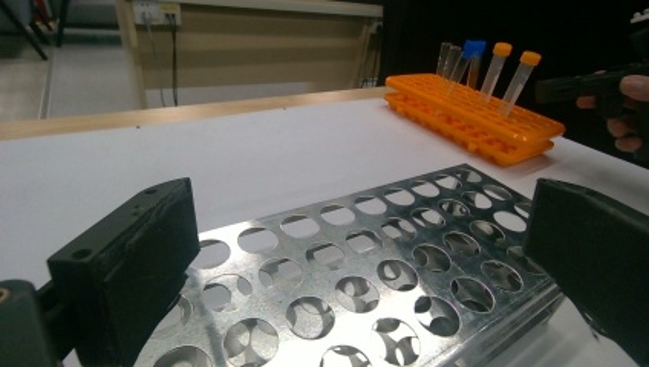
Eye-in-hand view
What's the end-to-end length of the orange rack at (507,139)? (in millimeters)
235 millimeters.
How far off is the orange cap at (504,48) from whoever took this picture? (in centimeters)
44.0 centimeters.
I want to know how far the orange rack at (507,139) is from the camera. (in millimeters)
402 millimeters.
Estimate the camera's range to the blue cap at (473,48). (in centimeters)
42.9 centimeters.
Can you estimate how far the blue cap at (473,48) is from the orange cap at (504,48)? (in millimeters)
48 millimeters.
